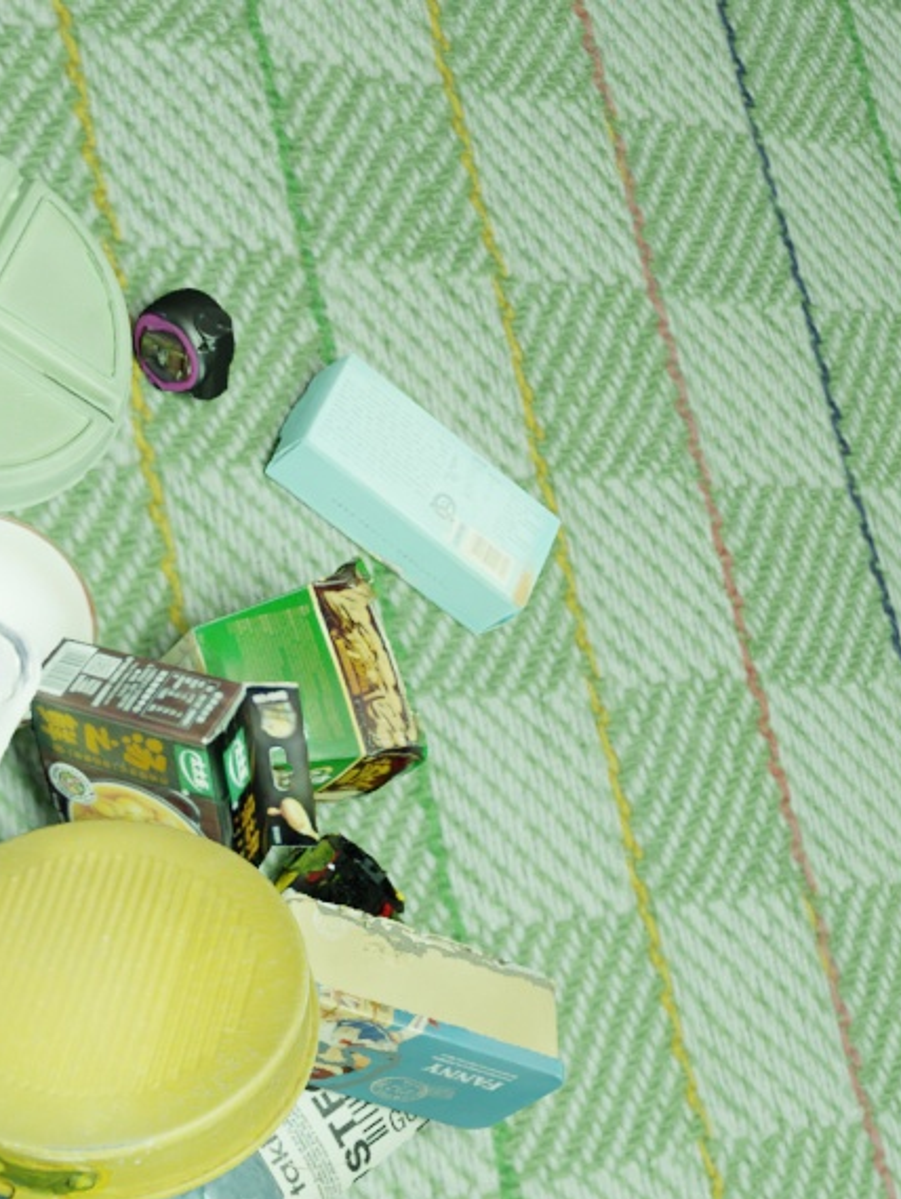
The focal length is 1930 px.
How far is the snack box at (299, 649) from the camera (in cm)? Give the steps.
Opposite edges: (162, 658), (367, 570)
Real span ≈ 11.9 cm
Span in pixels = √((367 - 162)² + (658 - 570)²) = 223 px
Depth = focal length × real span / span in pixels = 1930 × 11.9 / 223 = 103.0 cm
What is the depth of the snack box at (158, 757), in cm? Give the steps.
Opposite edges: (32, 728), (311, 785)
Real span ≈ 13.9 cm
Span in pixels = √((311 - 32)² + (785 - 728)²) = 285 px
Depth = focal length × real span / span in pixels = 1930 × 13.9 / 285 = 94.1 cm
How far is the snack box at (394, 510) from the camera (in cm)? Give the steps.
Opposite edges: (294, 402), (533, 589)
Real span ≈ 18.1 cm
Span in pixels = √((533 - 294)² + (589 - 402)²) = 303 px
Depth = focal length × real span / span in pixels = 1930 × 18.1 / 303 = 115.3 cm
